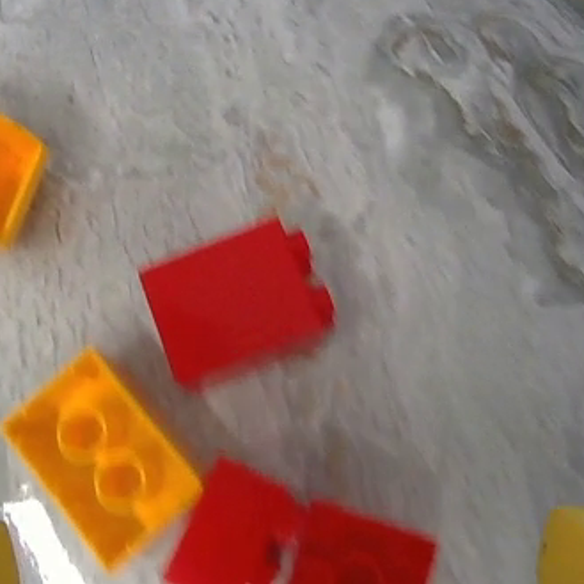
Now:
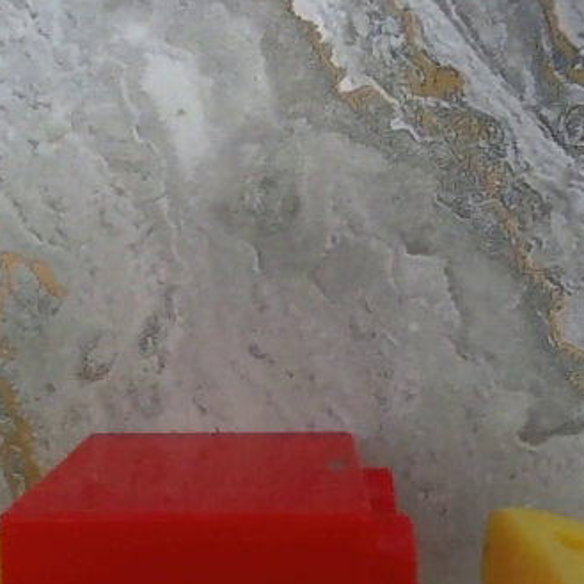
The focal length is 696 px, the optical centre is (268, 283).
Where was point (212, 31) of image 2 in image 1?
[411, 97]
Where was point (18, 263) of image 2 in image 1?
[300, 180]
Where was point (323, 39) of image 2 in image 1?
[462, 109]
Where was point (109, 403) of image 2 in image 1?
[331, 251]
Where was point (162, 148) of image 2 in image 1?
[379, 141]
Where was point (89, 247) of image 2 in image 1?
[336, 178]
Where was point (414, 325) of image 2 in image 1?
[488, 239]
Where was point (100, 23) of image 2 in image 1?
[360, 86]
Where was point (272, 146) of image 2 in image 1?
[431, 149]
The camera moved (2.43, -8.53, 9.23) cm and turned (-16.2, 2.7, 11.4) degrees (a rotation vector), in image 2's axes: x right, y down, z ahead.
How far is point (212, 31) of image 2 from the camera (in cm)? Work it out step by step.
In image 1: (411, 97)
Lens distortion: small
With the camera's turn undone = (411, 97) rotated by (16.2, -2.7, -11.4) degrees = (328, -160)
Parallax in y = -160 - 31 = -191 px
Pixels from centre = -160 - 283 = -443 px
Depth = (focal length × move down - pixels from centre × move ahead) / parallax = (696 × (-8.53) - (-443) × 9.23) / (-191) = (-5936.88 - (-4088.89)) / (-191) = -1847.99 / (-191) = 9.7 cm
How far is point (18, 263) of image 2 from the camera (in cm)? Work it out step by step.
In image 1: (300, 180)
Lens distortion: small
With the camera's turn undone = (300, 180) rotated by (16.2, -2.7, -11.4) degrees = (225, -36)
Parallax in y = -36 - 263 = -299 px
Pixels from centre = -36 - 283 = -319 px
Depth = (focal length × move down - pixels from centre × move ahead) / parallax = (696 × (-8.53) - (-319) × 9.23) / (-299) = (-5936.88 - (-2944.37)) / (-299) = -2992.51 / (-299) = 10.0 cm
